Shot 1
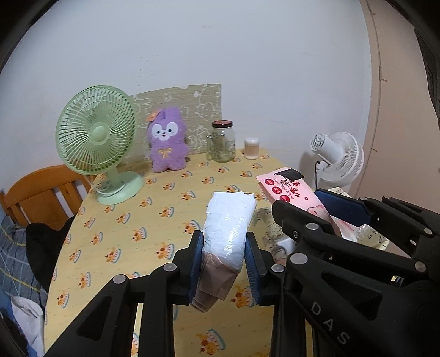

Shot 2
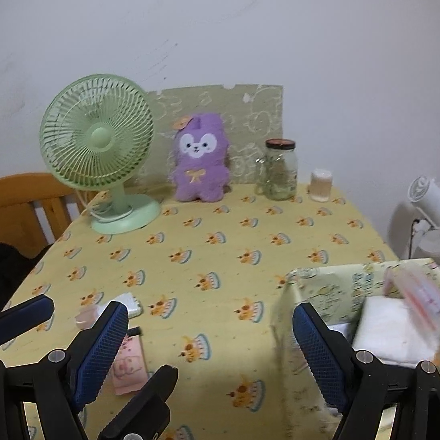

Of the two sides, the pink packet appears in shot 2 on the left.
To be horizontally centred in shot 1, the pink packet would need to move left.
